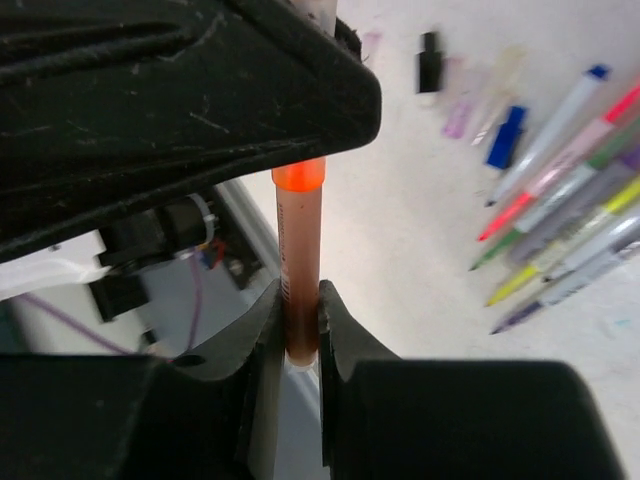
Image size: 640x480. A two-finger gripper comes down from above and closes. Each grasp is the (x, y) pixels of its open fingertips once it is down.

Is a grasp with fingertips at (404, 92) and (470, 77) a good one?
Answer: Yes

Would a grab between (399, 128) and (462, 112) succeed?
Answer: No

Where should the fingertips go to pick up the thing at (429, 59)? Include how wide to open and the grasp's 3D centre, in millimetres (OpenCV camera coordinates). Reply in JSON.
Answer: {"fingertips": [[409, 69], [461, 56]], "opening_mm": 35, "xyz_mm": [68, -110, 235]}

